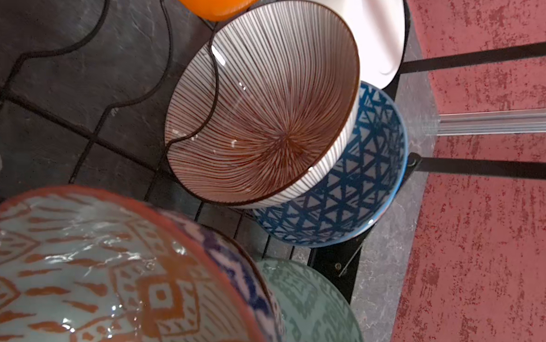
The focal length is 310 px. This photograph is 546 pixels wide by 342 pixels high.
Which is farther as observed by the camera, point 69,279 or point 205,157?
point 205,157

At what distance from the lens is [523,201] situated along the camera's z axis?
0.591m

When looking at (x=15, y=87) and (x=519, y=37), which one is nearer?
(x=15, y=87)

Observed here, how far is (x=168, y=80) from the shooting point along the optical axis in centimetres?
20.0

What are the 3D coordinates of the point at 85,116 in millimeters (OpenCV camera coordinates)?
(-98, -26, 165)

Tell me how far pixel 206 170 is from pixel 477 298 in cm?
60.0

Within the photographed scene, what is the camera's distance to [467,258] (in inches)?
23.44

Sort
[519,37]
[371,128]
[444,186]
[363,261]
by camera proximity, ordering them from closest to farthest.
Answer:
[371,128] < [363,261] < [519,37] < [444,186]

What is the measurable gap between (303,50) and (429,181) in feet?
2.083

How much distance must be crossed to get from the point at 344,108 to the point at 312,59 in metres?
0.047

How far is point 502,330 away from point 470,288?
7.8cm

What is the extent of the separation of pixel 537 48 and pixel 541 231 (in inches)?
18.13

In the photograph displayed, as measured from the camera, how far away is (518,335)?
0.497m

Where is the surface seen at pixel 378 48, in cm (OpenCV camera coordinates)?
(8.4, -9.0, 25.5)

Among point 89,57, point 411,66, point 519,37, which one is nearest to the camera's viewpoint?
point 89,57

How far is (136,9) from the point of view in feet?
0.606

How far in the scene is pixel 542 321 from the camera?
1.605 feet

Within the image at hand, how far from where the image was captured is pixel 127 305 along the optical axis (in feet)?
0.418

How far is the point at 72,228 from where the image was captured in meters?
0.103

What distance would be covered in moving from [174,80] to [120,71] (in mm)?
33

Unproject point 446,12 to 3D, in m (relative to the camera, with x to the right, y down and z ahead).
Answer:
(0.292, -0.246, 0.537)

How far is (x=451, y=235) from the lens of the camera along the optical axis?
0.634 metres

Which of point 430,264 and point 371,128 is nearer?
point 371,128
